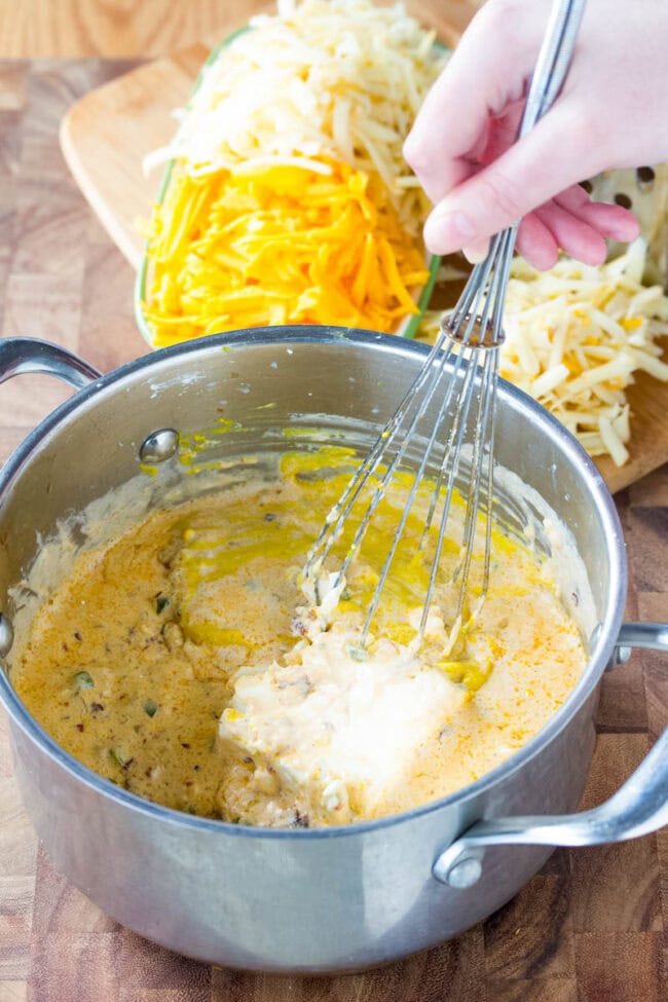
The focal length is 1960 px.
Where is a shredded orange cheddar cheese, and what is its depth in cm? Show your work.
Position in the image: (277, 253)
Opposite edges: (148, 257), (417, 249)
Size in pixels = sqrt((417 - 148)^2 + (257 - 249)^2) = 269 px
Actual size: about 11.8 cm
Depth = focal length * actual size / size in pixels = 1960 * 11.8 / 269 = 86.0 cm
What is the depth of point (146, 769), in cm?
70.4
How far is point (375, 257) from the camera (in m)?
0.863
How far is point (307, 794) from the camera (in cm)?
68.1
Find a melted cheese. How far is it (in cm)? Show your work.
Position in the image: (286, 676)
Opposite edges: (14, 652), (582, 668)
Size in pixels = sqrt((582 - 14)^2 + (668 - 652)^2) = 568 px
Actual size: about 21.0 cm
Depth = focal length * actual size / size in pixels = 1960 * 21.0 / 568 = 72.5 cm
